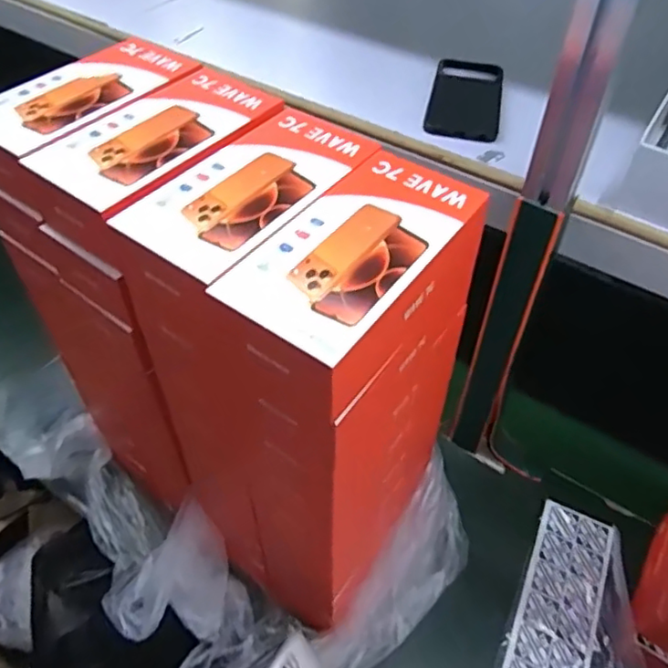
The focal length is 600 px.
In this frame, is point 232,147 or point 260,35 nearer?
point 232,147

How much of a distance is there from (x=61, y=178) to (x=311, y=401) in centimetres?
23.5

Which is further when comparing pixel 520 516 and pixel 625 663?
pixel 520 516

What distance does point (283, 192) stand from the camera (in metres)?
0.398

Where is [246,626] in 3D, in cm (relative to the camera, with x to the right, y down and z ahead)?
(-9.5, 32.0, 70.2)

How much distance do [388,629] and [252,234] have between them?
50.3cm

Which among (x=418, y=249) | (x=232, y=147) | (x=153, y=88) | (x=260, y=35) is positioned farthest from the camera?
(x=260, y=35)

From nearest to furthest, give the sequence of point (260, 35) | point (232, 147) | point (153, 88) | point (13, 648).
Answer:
1. point (232, 147)
2. point (153, 88)
3. point (260, 35)
4. point (13, 648)

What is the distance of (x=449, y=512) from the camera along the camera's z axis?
76.5cm

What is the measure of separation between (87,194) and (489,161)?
15.02 inches

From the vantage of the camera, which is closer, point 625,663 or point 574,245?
point 574,245

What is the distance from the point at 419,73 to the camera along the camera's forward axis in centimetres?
75.7

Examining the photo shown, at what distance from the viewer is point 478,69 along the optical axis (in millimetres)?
687

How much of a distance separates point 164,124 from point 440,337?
265 millimetres

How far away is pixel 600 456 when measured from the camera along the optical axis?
0.825 meters

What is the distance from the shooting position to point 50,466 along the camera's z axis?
0.816 m

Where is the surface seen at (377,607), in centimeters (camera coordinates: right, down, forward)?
(4.9, 29.9, 69.6)

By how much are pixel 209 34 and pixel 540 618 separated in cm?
83.5

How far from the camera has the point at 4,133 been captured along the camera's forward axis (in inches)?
17.72

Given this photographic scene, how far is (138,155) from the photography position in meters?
0.424

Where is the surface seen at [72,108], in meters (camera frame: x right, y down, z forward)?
(-0.205, -0.178, 0.466)

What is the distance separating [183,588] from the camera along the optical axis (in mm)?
675

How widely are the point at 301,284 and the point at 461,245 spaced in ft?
0.377
